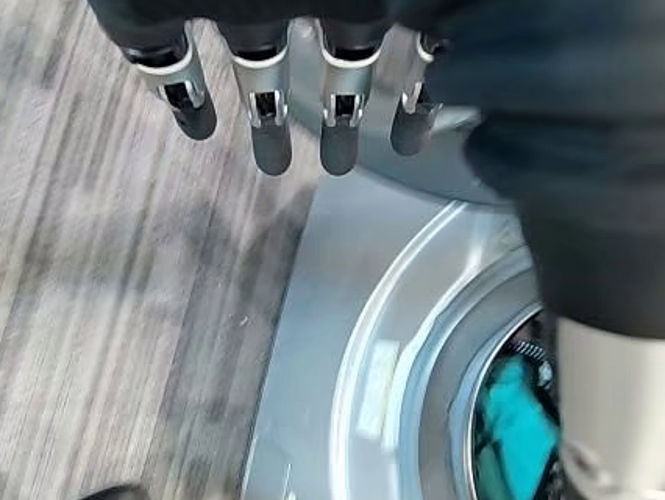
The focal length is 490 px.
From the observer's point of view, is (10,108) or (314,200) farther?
(314,200)

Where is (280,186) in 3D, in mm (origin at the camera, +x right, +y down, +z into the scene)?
(-70, -83, 644)

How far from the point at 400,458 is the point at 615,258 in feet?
1.253

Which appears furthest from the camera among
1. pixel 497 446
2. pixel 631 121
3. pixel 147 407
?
pixel 147 407

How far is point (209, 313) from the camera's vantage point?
0.584 m

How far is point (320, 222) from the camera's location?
23.50 inches

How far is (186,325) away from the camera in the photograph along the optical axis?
56.8cm

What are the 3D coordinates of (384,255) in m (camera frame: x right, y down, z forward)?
(0.051, 0.006, 0.476)

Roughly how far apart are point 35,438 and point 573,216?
583 millimetres

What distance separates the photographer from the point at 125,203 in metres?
0.537

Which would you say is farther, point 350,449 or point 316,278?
point 316,278

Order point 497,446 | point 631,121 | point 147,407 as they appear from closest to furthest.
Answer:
point 631,121
point 497,446
point 147,407

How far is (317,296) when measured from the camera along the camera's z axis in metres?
0.548

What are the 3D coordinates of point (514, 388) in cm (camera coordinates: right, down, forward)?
(15.8, 12.1, 42.5)

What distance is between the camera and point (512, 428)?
0.417m

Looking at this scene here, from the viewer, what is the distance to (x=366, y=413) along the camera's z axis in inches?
17.14

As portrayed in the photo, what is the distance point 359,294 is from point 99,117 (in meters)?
0.339

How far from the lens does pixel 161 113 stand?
56.4cm

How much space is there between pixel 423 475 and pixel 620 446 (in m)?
0.350

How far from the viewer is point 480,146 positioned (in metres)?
0.067

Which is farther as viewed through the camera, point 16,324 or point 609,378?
point 16,324

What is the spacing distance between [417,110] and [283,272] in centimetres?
52.0

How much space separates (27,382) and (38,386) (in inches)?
0.45
